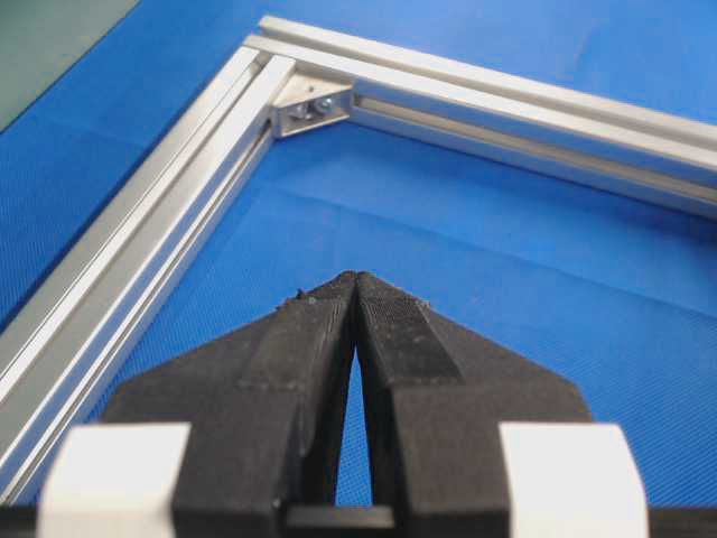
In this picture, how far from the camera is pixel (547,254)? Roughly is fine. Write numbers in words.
Eleven inches.
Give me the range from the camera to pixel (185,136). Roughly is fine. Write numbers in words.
Twelve inches.
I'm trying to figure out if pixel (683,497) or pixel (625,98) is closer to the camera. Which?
Pixel (683,497).
